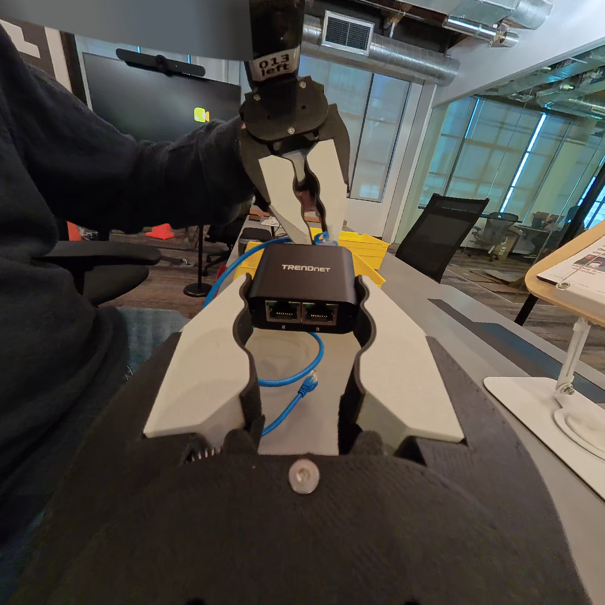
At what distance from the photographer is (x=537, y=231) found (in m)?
4.849

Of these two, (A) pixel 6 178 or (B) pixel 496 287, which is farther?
(B) pixel 496 287

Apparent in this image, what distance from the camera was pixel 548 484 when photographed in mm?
271

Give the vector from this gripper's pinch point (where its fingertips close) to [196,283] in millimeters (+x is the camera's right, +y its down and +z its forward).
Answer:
(-916, -152, 2034)

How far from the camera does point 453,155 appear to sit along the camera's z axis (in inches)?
195.46

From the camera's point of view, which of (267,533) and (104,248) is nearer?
(267,533)

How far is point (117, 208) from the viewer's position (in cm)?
36.3

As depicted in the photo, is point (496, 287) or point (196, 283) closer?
point (196, 283)

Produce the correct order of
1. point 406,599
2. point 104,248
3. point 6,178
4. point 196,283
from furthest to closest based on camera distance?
point 196,283
point 104,248
point 6,178
point 406,599

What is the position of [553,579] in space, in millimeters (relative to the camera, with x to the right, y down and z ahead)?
(41, 45, 41)

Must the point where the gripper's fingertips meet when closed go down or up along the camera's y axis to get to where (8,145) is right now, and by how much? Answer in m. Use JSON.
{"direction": "up", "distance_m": 0.141}

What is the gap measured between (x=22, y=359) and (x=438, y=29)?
5852mm

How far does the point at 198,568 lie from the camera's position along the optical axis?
39 mm

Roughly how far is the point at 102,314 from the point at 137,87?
395.0cm

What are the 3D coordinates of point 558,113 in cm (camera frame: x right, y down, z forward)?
(474.1, -349.8, 470.0)

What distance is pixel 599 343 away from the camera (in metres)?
2.273

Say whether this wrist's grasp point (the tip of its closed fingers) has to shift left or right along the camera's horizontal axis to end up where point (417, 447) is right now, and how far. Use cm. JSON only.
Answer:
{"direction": "right", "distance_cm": 2.6}

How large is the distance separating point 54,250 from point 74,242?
0.036m

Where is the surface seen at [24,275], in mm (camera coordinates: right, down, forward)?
(-244, -24, 223)

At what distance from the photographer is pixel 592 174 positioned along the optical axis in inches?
180.98

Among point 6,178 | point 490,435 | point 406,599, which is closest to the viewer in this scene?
point 406,599

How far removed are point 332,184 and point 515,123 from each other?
6944mm

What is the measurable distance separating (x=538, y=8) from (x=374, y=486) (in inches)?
185.48

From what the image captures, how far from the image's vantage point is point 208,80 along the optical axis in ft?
9.846

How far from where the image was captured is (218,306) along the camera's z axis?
0.105 m

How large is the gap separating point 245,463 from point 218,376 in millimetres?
29

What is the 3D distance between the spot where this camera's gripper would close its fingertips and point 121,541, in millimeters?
127
